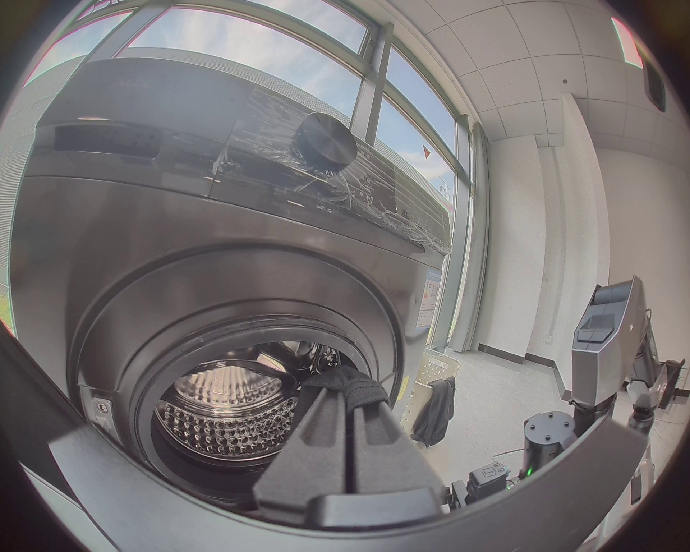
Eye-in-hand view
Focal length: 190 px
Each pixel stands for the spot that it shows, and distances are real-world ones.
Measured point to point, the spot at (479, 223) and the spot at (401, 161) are 1.257 metres apart.
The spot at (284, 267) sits 0.167 metres from the camera.
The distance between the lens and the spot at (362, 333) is 0.243 metres.
